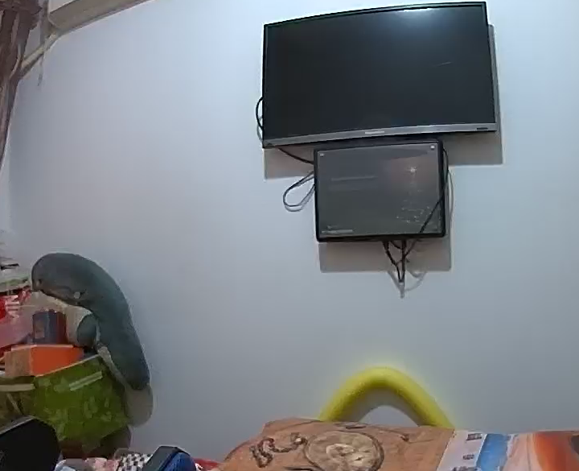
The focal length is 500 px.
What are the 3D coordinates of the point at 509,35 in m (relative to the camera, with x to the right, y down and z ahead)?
(0.657, -0.666, 1.396)

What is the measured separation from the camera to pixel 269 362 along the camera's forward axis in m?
1.635

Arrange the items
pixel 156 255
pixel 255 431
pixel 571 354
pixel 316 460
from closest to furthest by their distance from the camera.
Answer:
pixel 316 460 < pixel 571 354 < pixel 255 431 < pixel 156 255

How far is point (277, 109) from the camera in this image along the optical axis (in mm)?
1566

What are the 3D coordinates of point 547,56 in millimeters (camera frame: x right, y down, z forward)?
(770, -599, 1355)

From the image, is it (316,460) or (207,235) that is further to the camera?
(207,235)

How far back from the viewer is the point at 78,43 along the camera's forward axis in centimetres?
197.7

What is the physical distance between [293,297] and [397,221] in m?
0.427

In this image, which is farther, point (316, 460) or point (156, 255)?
point (156, 255)

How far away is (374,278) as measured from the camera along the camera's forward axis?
1.525 m

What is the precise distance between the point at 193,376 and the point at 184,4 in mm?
1403

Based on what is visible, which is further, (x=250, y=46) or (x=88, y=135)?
(x=88, y=135)

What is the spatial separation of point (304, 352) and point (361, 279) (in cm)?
30.5

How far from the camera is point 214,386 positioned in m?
1.704

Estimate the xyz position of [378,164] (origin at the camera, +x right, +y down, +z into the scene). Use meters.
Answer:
(0.255, -0.211, 1.447)

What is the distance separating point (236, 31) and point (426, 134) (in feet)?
2.621

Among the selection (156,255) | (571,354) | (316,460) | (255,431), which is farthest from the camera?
(156,255)

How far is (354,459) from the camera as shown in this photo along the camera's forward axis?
73.8 centimetres

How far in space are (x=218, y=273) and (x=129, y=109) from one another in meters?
0.754

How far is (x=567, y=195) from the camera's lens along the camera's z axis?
1329 millimetres

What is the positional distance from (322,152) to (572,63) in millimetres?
843

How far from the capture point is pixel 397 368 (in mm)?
1494

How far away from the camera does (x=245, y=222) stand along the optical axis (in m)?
1.670
